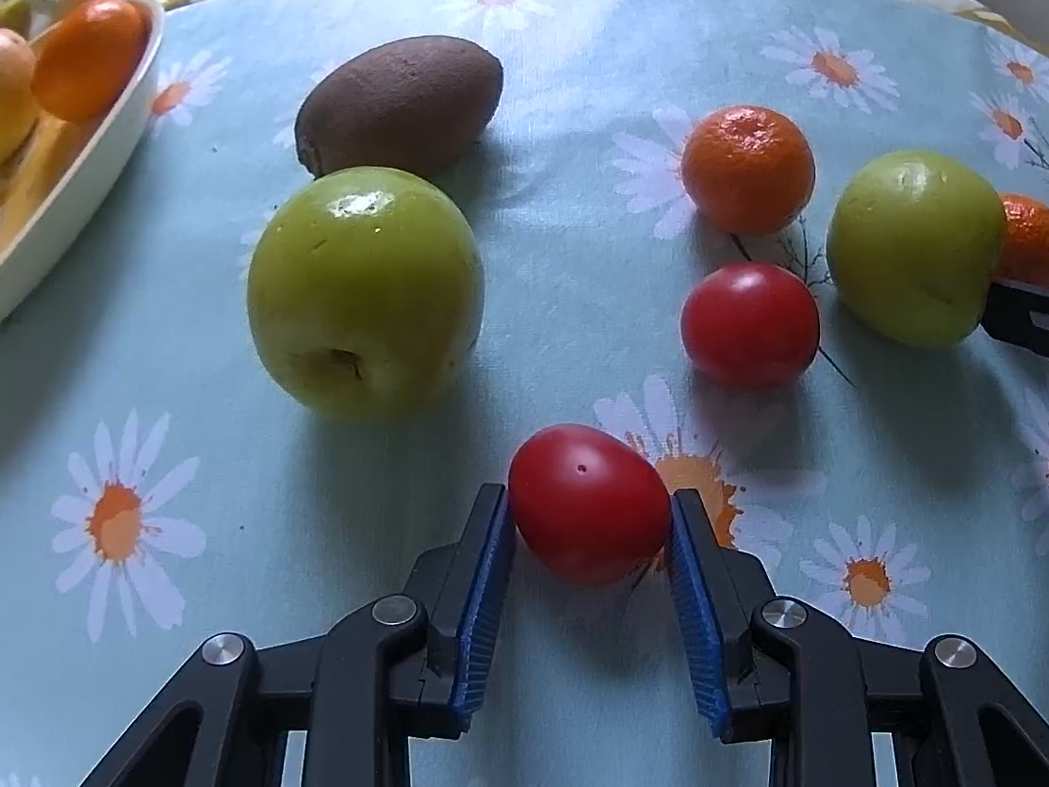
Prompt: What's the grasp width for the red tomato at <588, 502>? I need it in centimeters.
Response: 3.4

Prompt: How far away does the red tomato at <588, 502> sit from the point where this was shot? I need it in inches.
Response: 4.1

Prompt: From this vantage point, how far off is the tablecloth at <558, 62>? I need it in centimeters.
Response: 19.6

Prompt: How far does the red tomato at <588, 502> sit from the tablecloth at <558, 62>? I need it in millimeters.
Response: 164

